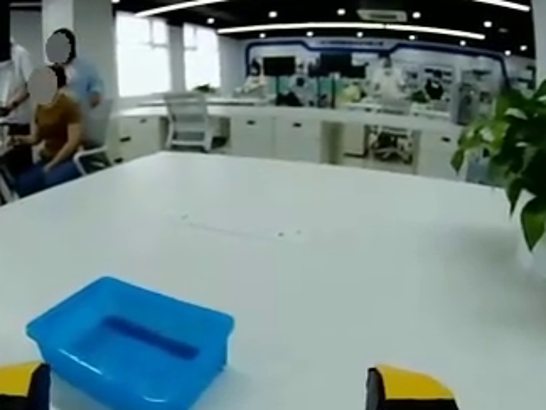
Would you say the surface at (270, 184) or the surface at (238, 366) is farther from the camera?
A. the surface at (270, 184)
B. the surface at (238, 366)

A.

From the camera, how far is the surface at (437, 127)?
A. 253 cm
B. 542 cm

A.

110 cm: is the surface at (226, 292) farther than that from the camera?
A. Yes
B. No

B.

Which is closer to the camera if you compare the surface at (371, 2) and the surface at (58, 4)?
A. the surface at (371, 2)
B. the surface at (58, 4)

B.

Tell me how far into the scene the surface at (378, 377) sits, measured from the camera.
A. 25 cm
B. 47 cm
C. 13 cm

C.

